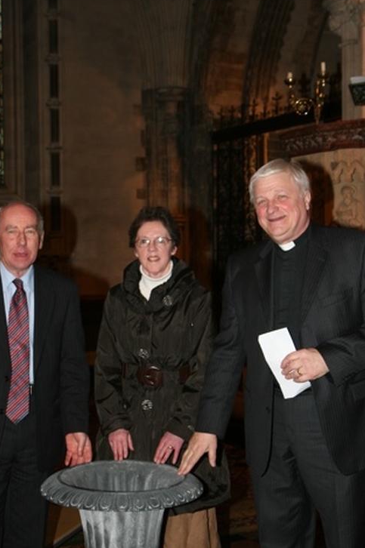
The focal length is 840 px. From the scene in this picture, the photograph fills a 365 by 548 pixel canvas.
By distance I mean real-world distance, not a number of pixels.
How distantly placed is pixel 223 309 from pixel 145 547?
0.89m

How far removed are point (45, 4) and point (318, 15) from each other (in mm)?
4272

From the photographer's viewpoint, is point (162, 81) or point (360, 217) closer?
point (360, 217)

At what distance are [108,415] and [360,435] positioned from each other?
993 mm

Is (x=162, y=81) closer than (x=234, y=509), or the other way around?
(x=234, y=509)

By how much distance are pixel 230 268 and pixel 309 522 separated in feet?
2.96

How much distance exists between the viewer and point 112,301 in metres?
3.29

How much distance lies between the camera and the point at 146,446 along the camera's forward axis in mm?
3144

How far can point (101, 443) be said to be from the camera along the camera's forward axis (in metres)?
3.20

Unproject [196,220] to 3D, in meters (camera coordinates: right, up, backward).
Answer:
(0.21, 0.79, -12.42)

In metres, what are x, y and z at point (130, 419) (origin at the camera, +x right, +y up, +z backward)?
(-0.20, -0.55, -3.18)

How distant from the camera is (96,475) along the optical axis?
2.67 metres

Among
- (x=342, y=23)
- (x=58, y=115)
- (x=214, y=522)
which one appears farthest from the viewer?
(x=58, y=115)

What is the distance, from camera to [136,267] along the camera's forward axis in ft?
10.9

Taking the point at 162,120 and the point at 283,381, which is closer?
the point at 283,381

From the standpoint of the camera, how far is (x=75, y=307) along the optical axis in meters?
3.24

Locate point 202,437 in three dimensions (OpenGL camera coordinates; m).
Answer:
(0.07, -0.55, -2.84)

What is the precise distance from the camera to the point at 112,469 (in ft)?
8.78

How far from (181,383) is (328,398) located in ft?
2.43

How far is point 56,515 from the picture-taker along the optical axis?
5031 mm

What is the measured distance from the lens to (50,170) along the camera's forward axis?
465 inches

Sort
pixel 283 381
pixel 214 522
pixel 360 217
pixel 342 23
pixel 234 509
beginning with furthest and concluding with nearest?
pixel 342 23, pixel 360 217, pixel 234 509, pixel 214 522, pixel 283 381

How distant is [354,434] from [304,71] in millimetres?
11418
